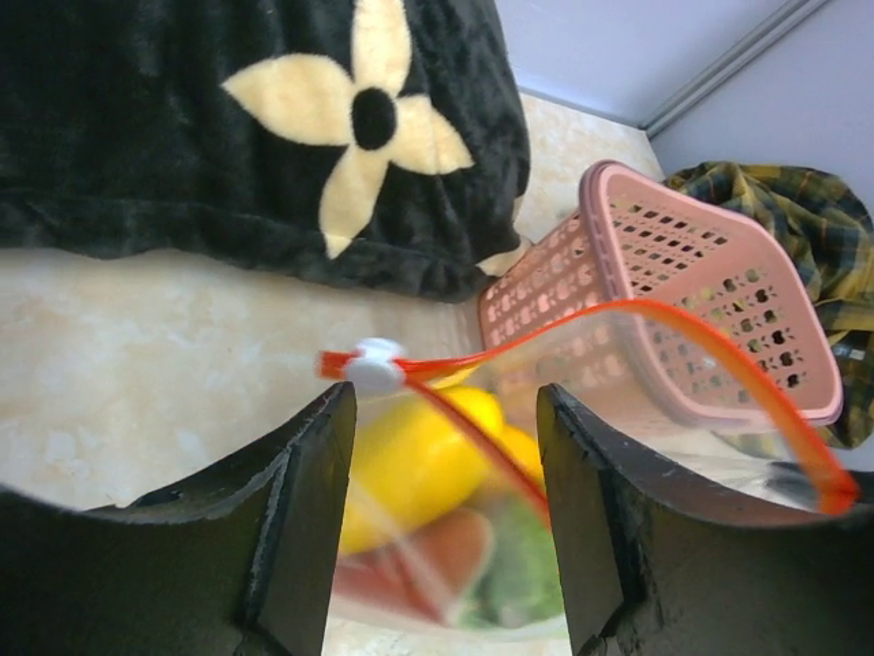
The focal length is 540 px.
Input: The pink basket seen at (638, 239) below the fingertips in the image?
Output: No.
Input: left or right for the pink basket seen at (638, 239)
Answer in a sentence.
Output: Horizontally, the pink basket is offset from the gripper to the right.
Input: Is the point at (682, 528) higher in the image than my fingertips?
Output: No.
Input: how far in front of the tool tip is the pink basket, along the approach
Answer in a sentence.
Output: Moving straight along its axis, the tool tip reaches the level of the pink basket after 30.2 cm.
